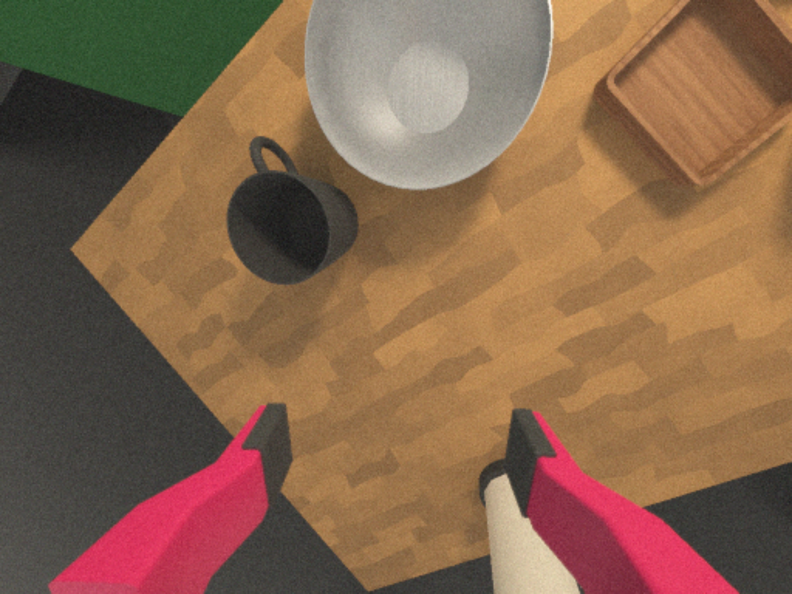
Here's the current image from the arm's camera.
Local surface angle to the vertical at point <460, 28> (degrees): 53 degrees
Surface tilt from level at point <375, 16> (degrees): 44 degrees
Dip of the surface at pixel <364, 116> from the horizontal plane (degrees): 42 degrees
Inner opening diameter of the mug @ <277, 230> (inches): 3.7 inches
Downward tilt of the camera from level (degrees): 70 degrees
